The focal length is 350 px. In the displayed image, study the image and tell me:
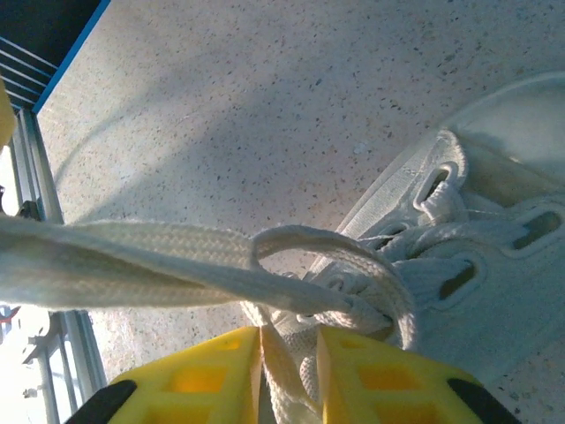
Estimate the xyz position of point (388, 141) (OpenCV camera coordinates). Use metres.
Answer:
(0.063, -0.044, 0.207)

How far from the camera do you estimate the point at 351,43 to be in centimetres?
23.8

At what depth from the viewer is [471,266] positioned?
0.377ft

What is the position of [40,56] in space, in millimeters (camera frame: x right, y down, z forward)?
(-382, -249, 537)

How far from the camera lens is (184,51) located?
1.139 feet

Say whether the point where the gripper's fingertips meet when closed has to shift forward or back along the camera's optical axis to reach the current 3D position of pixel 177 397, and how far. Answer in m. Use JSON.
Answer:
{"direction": "back", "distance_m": 0.034}

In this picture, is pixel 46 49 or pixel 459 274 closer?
pixel 459 274

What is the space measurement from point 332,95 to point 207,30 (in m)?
0.17

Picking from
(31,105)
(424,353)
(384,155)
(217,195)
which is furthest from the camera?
(31,105)

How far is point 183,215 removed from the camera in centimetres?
29.1

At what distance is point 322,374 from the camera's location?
3.36 inches

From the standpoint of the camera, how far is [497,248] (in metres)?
0.11

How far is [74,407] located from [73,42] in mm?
531

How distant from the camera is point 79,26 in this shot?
0.54 meters

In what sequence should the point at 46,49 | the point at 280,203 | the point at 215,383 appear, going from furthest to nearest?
1. the point at 46,49
2. the point at 280,203
3. the point at 215,383

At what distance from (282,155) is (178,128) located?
128 mm

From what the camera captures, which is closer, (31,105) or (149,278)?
(149,278)

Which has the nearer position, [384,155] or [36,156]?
[384,155]

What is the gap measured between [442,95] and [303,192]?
0.329 ft

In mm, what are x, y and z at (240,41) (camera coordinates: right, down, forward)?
(-38, -154, 303)

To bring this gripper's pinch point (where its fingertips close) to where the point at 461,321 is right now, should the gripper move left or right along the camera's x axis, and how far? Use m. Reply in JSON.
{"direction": "right", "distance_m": 0.056}

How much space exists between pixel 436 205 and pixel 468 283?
0.099 ft

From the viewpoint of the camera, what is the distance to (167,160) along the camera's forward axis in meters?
0.32

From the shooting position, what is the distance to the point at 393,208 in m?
0.14

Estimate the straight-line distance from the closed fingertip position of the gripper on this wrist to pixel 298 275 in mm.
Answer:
126

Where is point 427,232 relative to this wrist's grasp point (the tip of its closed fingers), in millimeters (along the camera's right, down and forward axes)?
(48, -29, 26)

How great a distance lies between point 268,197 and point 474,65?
0.483 ft
